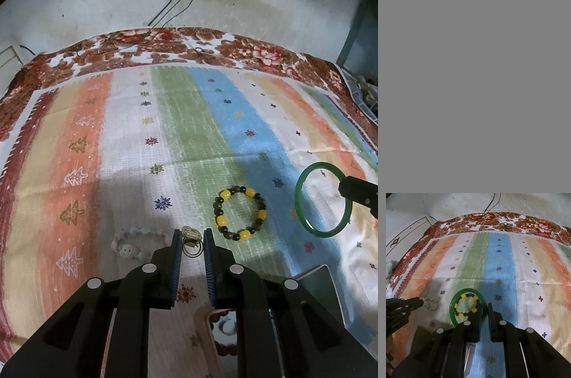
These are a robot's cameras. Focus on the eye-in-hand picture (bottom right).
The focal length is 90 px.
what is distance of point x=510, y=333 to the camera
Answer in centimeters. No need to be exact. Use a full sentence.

The depth of point x=510, y=333 is 6 cm.

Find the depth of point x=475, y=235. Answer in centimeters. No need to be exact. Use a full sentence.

Measured from the camera, point x=475, y=235 is 51 cm away.

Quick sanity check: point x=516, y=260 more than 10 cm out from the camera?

yes

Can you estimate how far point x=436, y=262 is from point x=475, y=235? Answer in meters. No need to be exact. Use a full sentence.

Point x=475, y=235 and point x=436, y=262 are 0.30 m apart.

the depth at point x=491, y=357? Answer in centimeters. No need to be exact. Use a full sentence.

The estimated depth of point x=491, y=357 from the camera is 16 cm.

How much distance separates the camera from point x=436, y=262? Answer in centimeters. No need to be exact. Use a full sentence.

Point x=436, y=262 is at a depth of 41 cm.

